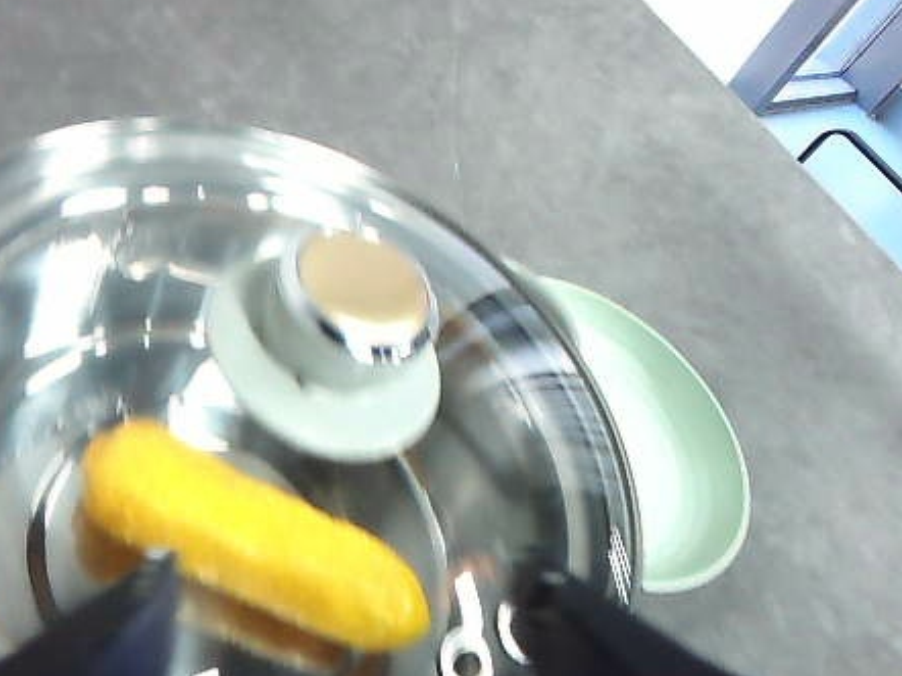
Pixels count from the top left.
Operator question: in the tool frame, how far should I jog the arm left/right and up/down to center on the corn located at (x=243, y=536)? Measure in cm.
3.6 cm to the left and 8.6 cm down.

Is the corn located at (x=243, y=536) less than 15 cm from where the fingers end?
No.

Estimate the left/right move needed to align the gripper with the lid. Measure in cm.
9.3 cm to the left.

